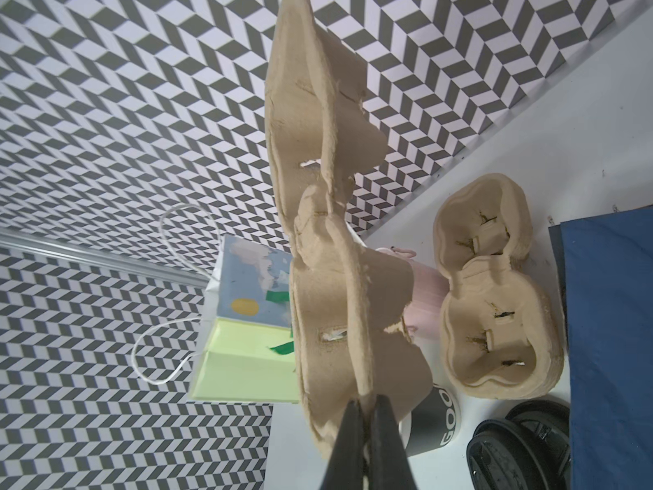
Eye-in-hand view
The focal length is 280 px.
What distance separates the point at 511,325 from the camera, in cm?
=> 25 cm.
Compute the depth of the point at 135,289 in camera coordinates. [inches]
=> Looks like 32 in.
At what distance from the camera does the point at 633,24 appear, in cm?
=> The depth is 25 cm.
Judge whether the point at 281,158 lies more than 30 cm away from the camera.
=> No
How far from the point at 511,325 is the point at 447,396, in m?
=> It's about 0.11 m.
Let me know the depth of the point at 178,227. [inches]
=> Somewhere near 26 in.
